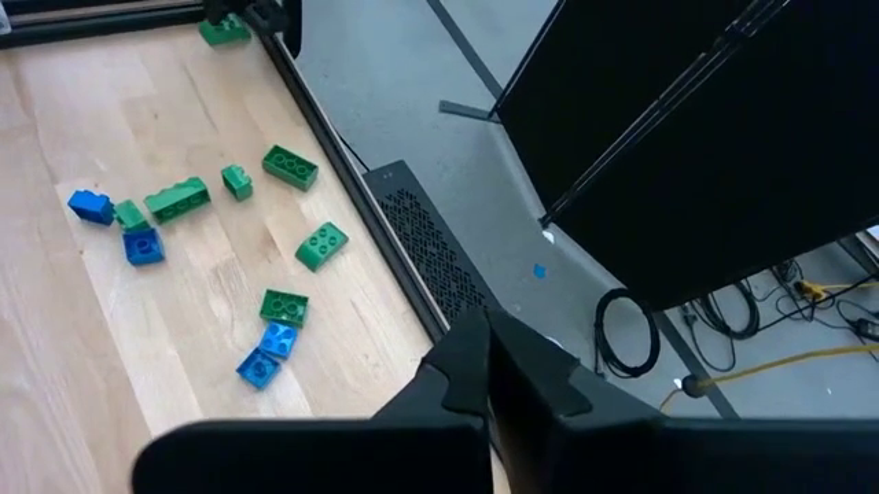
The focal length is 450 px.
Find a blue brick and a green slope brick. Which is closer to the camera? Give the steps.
Blue brick: pixel (144, 253), depth ≈ 48.5 cm
Green slope brick: pixel (327, 239), depth ≈ 55.1 cm
Comparison: 48.5 < 55.1
Closer: blue brick
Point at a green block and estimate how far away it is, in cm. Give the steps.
Pixel: (284, 165)
Edge pixels: (266, 155), (313, 180)
Size in pixels = √((313 - 266)² + (180 - 155)²) = 53 px
Actual size ≈ 6.9 cm
Depth = focal length · actual size / size in pixels = 450 · 6.9 / 53 = 58.6 cm
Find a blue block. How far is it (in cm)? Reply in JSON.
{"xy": [89, 205], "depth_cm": 47.4}
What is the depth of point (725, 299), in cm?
189.7
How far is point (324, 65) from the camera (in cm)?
180.8
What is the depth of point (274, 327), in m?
0.490
